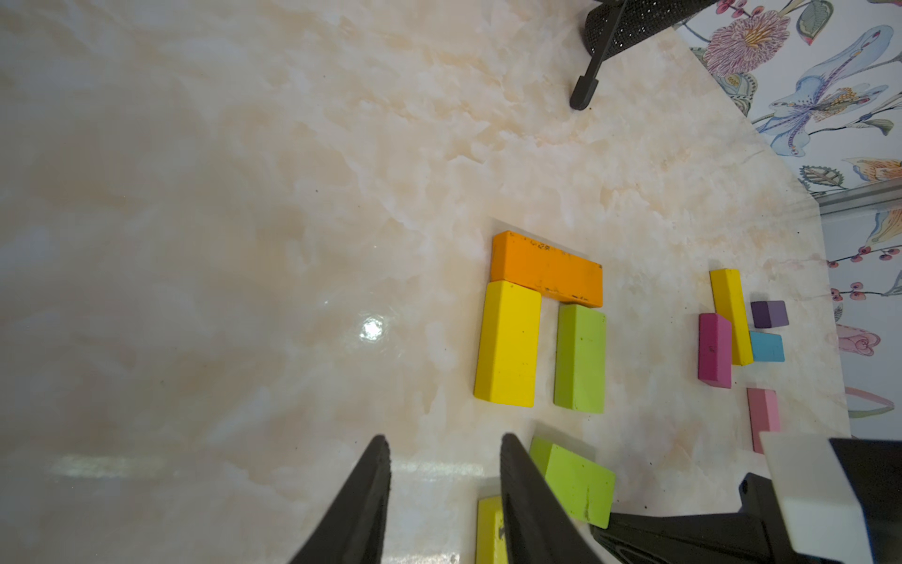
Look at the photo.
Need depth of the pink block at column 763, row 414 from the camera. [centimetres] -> 32.5
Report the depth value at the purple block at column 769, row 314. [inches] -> 14.3
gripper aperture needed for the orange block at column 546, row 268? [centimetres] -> 3.1
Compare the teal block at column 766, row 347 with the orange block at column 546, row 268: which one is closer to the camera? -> orange block
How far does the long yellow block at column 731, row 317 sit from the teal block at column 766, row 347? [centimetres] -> 8.0
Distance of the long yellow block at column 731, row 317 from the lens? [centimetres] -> 31.6
